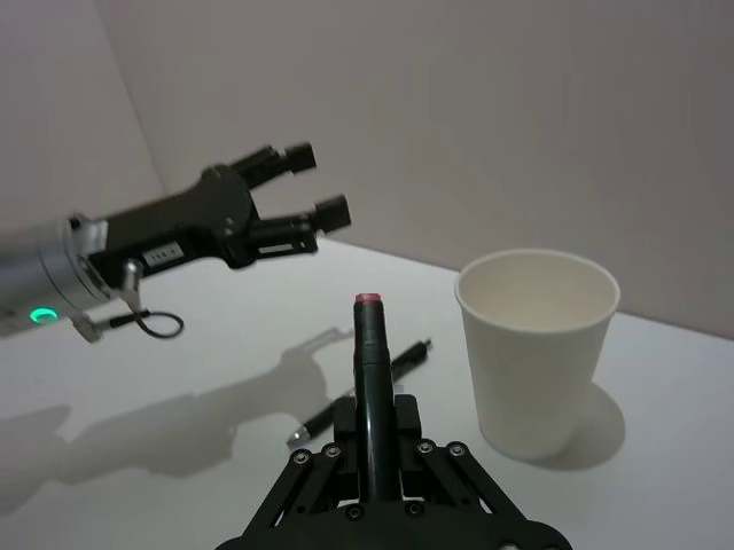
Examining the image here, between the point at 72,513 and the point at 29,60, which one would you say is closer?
the point at 72,513

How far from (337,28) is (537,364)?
38.2 centimetres

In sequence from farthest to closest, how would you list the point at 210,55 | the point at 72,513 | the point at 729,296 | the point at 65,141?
the point at 65,141, the point at 210,55, the point at 729,296, the point at 72,513

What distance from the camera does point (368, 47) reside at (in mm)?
437

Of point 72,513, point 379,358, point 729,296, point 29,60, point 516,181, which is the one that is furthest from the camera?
point 29,60

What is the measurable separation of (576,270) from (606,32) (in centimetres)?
17.0

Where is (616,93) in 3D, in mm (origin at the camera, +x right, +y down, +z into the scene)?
(181, -131, 320)

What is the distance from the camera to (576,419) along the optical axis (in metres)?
0.275

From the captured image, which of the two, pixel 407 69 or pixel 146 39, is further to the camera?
pixel 146 39

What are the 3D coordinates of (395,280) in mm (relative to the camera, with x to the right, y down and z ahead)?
(35, 5, 503)

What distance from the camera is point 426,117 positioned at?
1.424 ft

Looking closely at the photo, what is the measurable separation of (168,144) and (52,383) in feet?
1.722

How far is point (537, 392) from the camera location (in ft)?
0.810

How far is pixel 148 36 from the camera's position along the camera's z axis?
67.9 centimetres

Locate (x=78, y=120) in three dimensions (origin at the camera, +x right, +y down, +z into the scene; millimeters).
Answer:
(-465, -253, 730)

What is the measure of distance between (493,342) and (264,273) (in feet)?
1.208

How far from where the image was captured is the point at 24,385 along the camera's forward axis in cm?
42.3

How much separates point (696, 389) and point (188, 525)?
0.354 meters

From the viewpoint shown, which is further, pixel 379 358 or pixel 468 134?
pixel 468 134

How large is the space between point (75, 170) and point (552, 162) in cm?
74.0

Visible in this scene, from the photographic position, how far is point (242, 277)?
551mm

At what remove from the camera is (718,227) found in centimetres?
32.0

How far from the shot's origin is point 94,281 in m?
0.250
